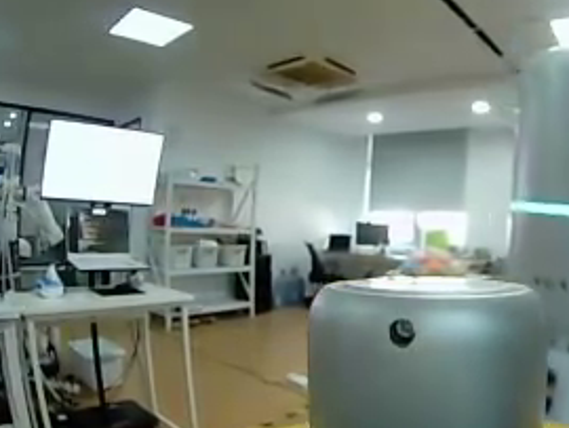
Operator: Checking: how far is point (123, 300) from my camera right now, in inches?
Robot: Estimated at 69.6 in.
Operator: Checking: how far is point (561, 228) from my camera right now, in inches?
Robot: Estimated at 9.1 in.
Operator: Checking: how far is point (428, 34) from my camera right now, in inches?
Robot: Estimated at 127.1 in.
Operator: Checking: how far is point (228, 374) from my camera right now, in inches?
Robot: Estimated at 120.9 in.
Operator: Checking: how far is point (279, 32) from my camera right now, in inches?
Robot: Estimated at 138.2 in.
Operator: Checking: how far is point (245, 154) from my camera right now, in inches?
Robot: Estimated at 214.0 in.
